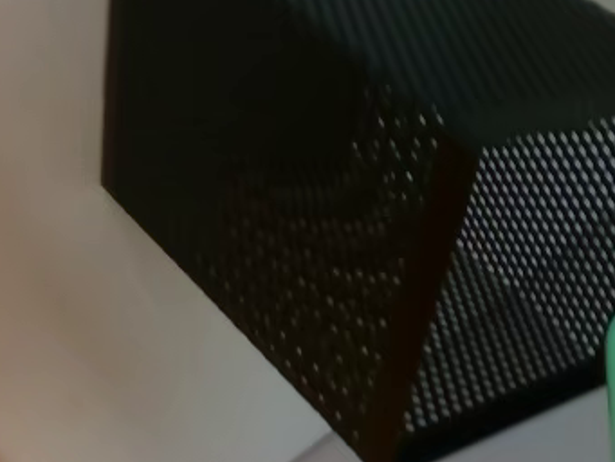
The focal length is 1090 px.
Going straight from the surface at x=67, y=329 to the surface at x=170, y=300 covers 29 millimeters.
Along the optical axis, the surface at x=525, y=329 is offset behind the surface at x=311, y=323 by 32 millimeters.
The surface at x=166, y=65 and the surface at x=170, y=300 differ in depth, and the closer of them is the surface at x=166, y=65.
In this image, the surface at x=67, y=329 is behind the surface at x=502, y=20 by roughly 80 millimeters.
